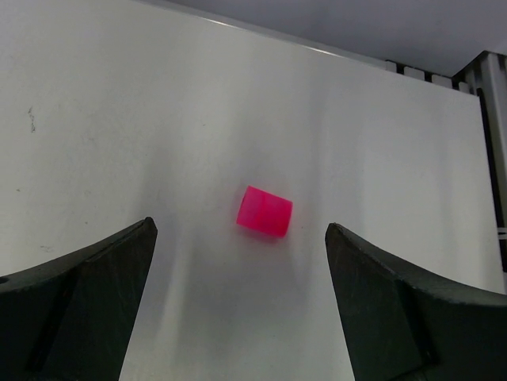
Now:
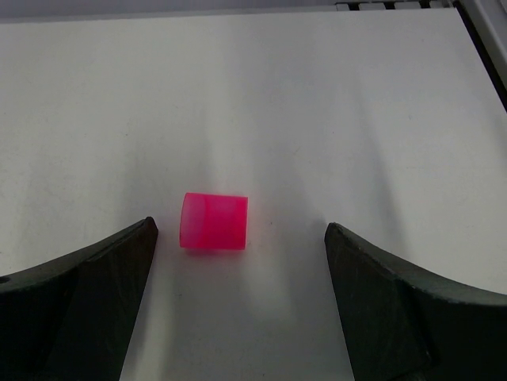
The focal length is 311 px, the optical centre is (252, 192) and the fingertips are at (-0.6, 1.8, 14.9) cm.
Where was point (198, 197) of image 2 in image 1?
[257, 191]
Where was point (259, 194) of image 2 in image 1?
[302, 201]
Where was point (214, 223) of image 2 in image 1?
[266, 213]
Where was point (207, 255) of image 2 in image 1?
[252, 236]
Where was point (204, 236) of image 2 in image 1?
[257, 220]
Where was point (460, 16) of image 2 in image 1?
[480, 105]
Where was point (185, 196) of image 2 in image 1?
[248, 187]
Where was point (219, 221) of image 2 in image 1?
[270, 213]
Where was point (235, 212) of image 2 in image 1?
[283, 210]
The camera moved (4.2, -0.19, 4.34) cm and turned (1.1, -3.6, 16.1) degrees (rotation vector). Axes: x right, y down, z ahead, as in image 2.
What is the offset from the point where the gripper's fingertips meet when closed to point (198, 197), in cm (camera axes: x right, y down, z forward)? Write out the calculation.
Match in image 1: (257, 191)
Lens distortion: small
Corrected for the turn = (257, 191) rotated by (-1.1, 3.6, -16.1) degrees = (277, 193)
Parallax in x = 277 − 198 = 79 px
Pixels from centre = 277 − 252 = 25 px
Depth = (focal length × move right − pixels from centre × move ahead) / parallax = (311 × 4.2 − 25 × 4.34) / 79 = (1306.2 − 108.5) / 79 = 1197.7 / 79 = 15.2 cm
Right of the camera = (x − centre x) × depth / focal length = (198 − 252) × 15.2 / 311 = -2.6 cm
Down from the camera = (y − centre y) × depth / focal length = (197 − 192) × 15.2 / 311 = 0.2 cm
Offset = (right, down, depth) − fingertips = (-2.6, 0.2, 15.2) − (-0.6, 1.8, 14.9) = (-2.0, -1.6, 0.3) cm
Would closing now pinch that exact spot? maybe
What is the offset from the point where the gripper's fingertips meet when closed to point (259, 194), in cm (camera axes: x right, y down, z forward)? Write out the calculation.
Match in image 1: (302, 201)
Lens distortion: small
Corrected for the turn = (302, 201) rotated by (-1.1, 3.6, -16.1) degrees = (323, 190)
Parallax in x = 323 − 259 = 64 px
Pixels from centre = 323 − 252 = 71 px
Depth = (focal length × move right − pixels from centre × move ahead) / parallax = (311 × 4.2 − 71 × 4.34) / 64 = (1306.2 − 308.14) / 64 = 998.06 / 64 = 15.6 cm
Right of the camera = (x − centre x) × depth / focal length = (259 − 252) × 15.6 / 311 = 0.4 cm
Down from the camera = (y − centre y) × depth / focal length = (194 − 192) × 15.6 / 311 = 0.1 cm
Offset = (right, down, depth) − fingertips = (0.4, 0.1, 15.6) − (-0.6, 1.8, 14.9) = (1.0, -1.7, 0.7) cm
Would closing now pinch that exact spot? no
